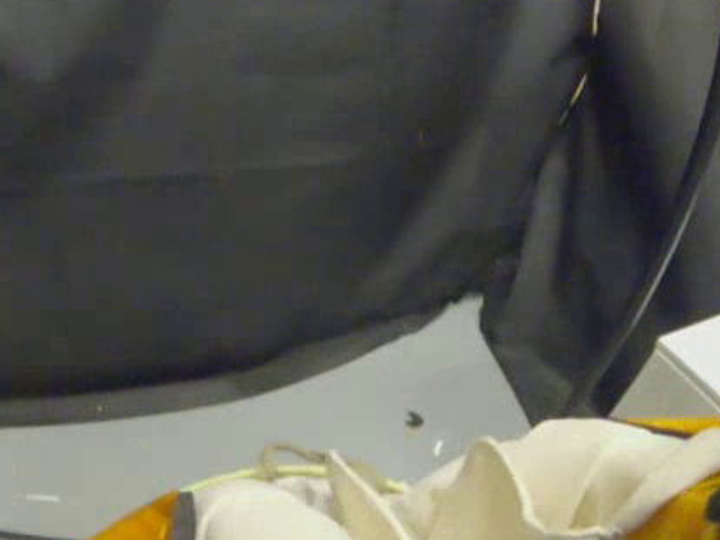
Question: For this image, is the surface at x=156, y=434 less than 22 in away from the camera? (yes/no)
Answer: No.

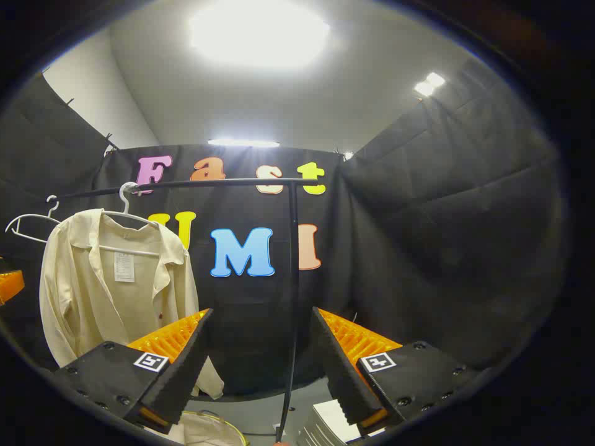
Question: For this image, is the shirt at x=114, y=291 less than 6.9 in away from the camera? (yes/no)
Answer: No.

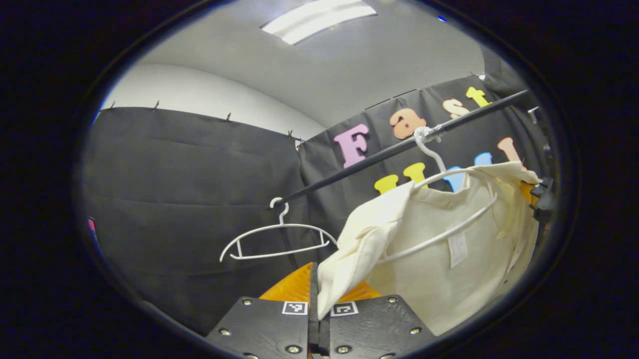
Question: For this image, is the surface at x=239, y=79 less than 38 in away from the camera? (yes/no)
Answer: No.

